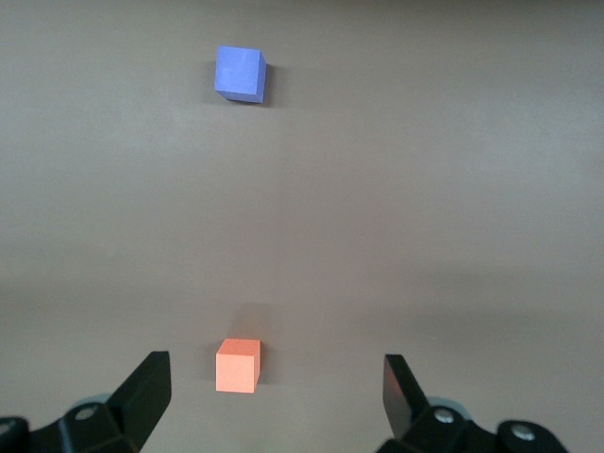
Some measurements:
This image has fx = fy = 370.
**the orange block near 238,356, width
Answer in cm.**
6.8 cm

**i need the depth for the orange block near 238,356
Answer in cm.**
56.8 cm

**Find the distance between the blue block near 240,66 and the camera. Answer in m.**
0.509 m

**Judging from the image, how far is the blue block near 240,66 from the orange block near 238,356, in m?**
0.431 m

